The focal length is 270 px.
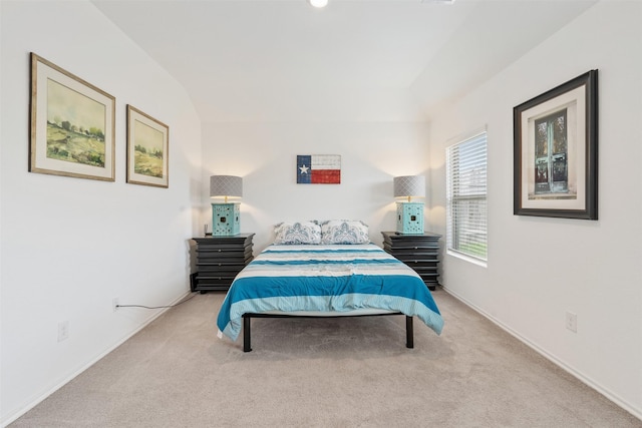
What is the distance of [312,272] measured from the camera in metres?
2.32

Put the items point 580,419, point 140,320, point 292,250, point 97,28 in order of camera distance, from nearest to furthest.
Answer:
1. point 580,419
2. point 97,28
3. point 140,320
4. point 292,250

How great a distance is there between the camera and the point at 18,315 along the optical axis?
5.15ft

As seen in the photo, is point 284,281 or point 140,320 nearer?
point 284,281

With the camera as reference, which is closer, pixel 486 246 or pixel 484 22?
pixel 484 22

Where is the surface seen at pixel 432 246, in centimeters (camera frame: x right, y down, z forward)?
(152, 44, 370)

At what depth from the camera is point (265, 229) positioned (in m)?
4.24

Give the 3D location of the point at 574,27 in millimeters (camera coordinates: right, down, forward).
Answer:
(1745, -1286, 1875)

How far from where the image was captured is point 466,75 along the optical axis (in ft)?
9.53

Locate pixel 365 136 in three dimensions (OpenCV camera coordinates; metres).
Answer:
(0.70, -1.21, 4.27)

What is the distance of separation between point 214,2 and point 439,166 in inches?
129

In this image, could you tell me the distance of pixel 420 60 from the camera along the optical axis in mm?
3012

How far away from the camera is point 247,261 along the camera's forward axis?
3.85 meters

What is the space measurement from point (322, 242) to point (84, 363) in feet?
8.70

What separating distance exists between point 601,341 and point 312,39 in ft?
10.6

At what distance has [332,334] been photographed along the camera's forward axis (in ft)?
8.09

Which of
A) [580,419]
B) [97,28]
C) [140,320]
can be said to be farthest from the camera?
[140,320]

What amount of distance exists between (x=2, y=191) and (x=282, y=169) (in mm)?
3029

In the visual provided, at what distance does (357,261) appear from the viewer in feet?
8.81

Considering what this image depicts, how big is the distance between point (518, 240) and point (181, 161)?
3.90 m

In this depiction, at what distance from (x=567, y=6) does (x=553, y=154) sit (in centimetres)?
98

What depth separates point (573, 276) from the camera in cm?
190

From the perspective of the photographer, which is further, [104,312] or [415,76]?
[415,76]
